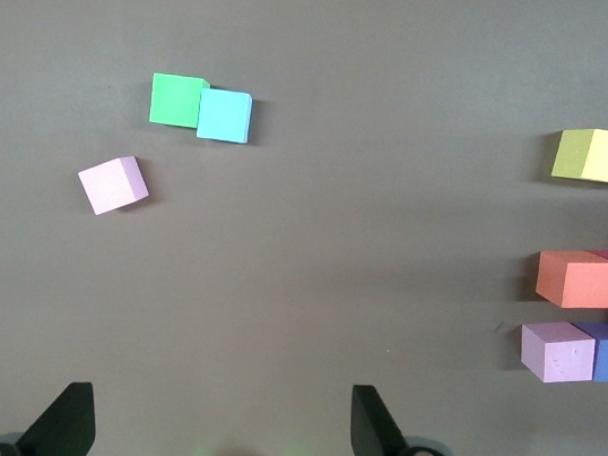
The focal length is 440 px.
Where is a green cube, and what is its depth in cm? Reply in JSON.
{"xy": [174, 93], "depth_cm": 53.8}
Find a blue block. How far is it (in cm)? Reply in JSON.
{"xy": [225, 110], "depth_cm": 53.8}
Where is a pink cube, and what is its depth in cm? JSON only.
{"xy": [114, 183], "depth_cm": 57.1}
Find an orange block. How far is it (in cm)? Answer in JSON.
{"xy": [571, 276], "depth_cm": 55.4}
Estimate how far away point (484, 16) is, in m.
0.546
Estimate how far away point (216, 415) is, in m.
0.710
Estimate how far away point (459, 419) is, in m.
0.679
